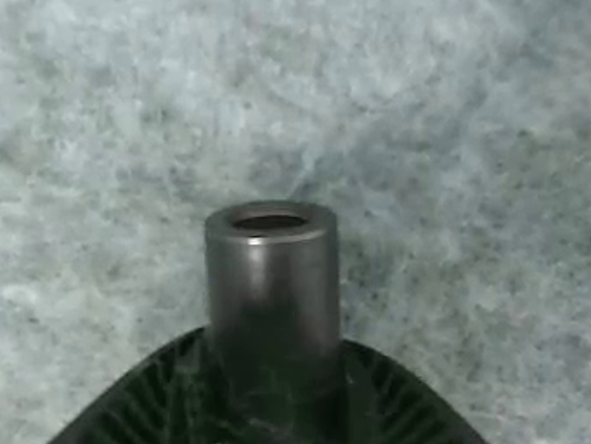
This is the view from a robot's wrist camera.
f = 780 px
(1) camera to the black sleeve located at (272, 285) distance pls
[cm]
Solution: 10.3 centimetres
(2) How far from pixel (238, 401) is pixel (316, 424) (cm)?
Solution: 1.2 centimetres
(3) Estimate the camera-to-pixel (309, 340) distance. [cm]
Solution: 10.7 centimetres
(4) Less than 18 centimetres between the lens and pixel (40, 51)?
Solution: Yes
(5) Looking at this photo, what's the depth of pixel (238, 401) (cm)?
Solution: 10.8 centimetres
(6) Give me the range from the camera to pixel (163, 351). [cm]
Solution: 11.5 centimetres
